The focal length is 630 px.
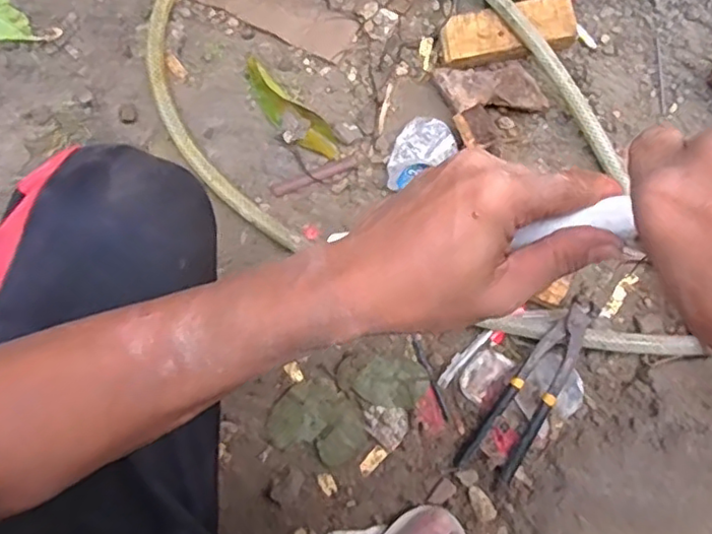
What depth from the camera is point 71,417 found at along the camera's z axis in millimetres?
307

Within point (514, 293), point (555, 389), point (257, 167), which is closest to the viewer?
point (514, 293)

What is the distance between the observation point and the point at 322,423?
69.2cm

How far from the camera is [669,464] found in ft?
2.081

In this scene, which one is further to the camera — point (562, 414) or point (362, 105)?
point (362, 105)

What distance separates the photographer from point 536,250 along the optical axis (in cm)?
30.1

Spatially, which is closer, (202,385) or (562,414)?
(202,385)

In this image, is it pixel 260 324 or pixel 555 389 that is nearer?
pixel 260 324

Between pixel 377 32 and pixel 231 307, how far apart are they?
564 millimetres

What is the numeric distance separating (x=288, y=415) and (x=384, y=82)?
403 mm

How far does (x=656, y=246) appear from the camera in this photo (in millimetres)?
193

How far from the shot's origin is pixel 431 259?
0.945 feet

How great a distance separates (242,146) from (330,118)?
0.363 feet

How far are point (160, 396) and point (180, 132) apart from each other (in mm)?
493

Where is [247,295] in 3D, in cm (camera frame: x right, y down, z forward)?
(-5.3, 1.3, 31.8)

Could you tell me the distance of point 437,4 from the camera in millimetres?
778

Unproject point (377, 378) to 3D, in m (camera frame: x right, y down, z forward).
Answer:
(0.025, 0.119, 0.702)

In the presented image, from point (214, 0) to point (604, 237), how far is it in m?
0.660

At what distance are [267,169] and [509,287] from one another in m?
0.498

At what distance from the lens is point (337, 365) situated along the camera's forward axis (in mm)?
703

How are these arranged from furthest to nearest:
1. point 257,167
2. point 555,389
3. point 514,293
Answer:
point 257,167
point 555,389
point 514,293

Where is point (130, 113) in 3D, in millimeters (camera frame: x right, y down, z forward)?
(-268, -187, 768)

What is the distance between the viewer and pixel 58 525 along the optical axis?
1.296 feet
